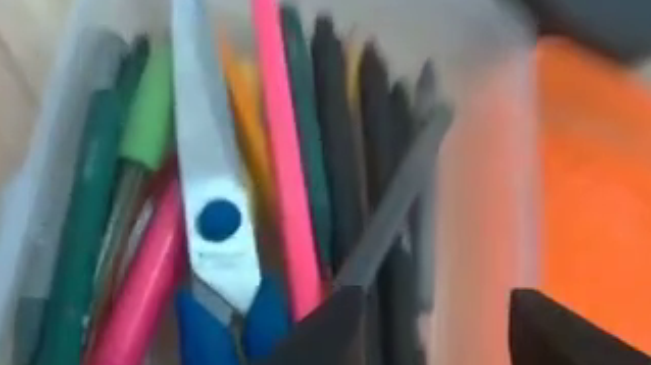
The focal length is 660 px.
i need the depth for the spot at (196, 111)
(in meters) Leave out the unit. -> 0.166
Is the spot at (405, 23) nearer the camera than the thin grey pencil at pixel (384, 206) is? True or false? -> False
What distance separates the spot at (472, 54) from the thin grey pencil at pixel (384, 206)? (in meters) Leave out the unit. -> 0.083
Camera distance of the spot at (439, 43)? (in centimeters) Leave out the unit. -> 22.8
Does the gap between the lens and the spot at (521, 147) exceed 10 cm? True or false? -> True
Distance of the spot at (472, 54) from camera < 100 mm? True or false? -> False
